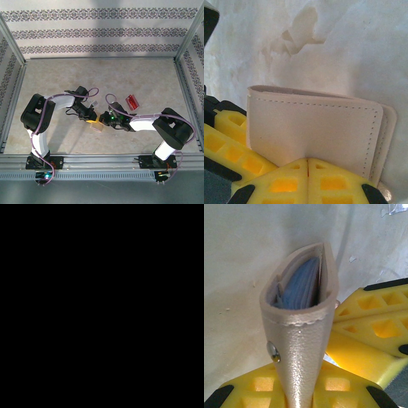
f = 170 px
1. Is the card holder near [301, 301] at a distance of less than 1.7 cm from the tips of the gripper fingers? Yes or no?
No
